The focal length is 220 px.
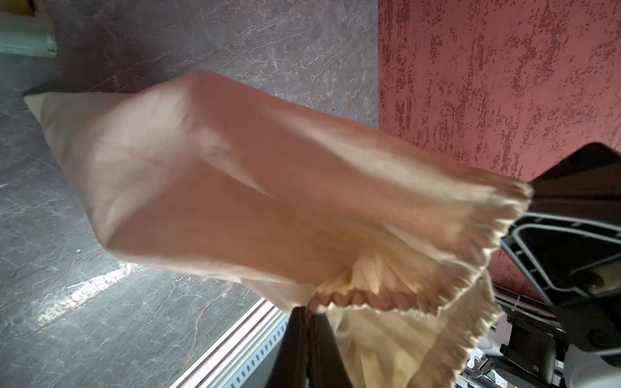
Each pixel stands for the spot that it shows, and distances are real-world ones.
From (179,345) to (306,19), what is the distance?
0.492 metres

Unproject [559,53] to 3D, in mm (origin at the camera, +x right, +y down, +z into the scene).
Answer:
(447, -233, 387)

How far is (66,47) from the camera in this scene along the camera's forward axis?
0.177m

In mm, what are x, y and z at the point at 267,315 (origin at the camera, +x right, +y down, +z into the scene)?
(-79, 220, 420)

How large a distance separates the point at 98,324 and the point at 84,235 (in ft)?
0.315

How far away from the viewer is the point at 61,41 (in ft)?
0.575

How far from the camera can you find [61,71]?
0.585 ft

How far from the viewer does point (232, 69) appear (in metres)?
0.279

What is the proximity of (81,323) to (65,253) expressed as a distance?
0.074m

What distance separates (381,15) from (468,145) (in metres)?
0.369

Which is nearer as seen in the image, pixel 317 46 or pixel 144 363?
pixel 144 363

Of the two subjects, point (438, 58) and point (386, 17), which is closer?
point (438, 58)

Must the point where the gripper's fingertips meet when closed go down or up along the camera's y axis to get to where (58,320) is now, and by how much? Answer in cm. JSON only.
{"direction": "down", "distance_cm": 6.3}

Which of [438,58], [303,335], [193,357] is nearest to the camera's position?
[303,335]

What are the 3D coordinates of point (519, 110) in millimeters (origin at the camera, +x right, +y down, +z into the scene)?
(439, -160, 452)

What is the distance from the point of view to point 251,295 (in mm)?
381

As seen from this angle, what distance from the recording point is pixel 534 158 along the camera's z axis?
0.468 m

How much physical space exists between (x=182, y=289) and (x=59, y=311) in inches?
4.31

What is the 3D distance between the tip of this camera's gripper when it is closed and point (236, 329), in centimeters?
34.7

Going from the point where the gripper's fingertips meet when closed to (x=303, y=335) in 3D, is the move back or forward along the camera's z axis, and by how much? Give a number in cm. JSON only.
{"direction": "back", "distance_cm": 1.9}

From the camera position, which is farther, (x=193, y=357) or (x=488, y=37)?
(x=488, y=37)

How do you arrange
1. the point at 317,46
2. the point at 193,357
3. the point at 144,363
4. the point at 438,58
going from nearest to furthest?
the point at 144,363 < the point at 193,357 < the point at 317,46 < the point at 438,58

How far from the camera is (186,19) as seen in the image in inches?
9.19

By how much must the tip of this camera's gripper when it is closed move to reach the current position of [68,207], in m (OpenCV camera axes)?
(-0.217, -0.038, 0.102)

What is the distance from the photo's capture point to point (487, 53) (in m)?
0.448

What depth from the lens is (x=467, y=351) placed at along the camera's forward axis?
0.109 m

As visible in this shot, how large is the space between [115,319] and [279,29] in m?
0.400
